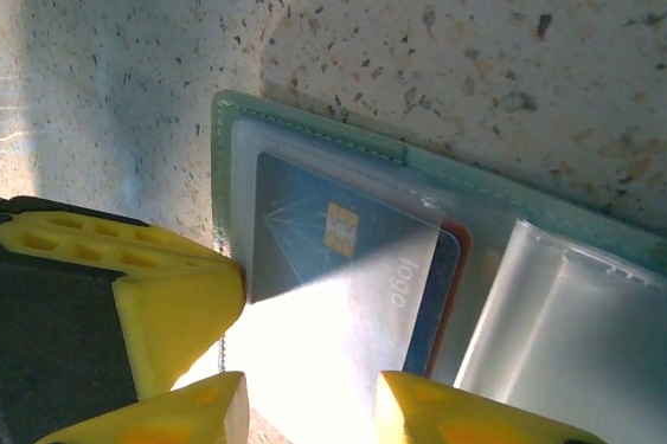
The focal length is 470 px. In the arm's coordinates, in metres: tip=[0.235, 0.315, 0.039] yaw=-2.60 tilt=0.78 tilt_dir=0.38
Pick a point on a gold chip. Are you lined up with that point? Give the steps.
Gold chip: at (339, 229)
Spot straight below the gripper: (370, 352)
Gap right in the picture ≈ -0.009 m
Gap up in the picture ≈ 0.028 m
Picture right, in the arm's axes = (cos(yaw), sin(yaw)) = (cos(-2.60), sin(-2.60)) = (-0.857, -0.516)
Picture up, in the arm's axes = (-sin(yaw), cos(yaw)) = (0.516, -0.857)
Move = gap right · picture right + gap up · picture up = -0.009 · (-0.857, -0.516) + 0.028 · (0.516, -0.857) = (0.022, -0.019) m
New position = tip + move = (0.235, 0.315) + (0.022, -0.019) = (0.257, 0.296) m
Length of the move = √(0.022² + (-0.019)²) = 0.029 m
Lined up (within 0.02 m)? 0.029 ≥ 0.02, so no
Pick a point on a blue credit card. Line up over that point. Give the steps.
Blue credit card: at (293, 255)
Spot straight below the gripper: (370, 352)
Gap right in the picture ≈ -0.024 m
Gap up in the picture ≈ 0.017 m
Picture right, in the arm's axes = (cos(yaw), sin(yaw)) = (cos(-2.60), sin(-2.60)) = (-0.857, -0.516)
Picture up, in the arm's axes = (-sin(yaw), cos(yaw)) = (0.516, -0.857)
Move = gap right · picture right + gap up · picture up = -0.024 · (-0.857, -0.516) + 0.017 · (0.516, -0.857) = (0.029, -0.002) m
New position = tip + move = (0.235, 0.315) + (0.029, -0.002) = (0.264, 0.313) m
Length of the move = √(0.029² + (-0.002)²) = 0.029 m
Lined up to begin with (within 0.02 m)? 0.029 ≥ 0.02, so no
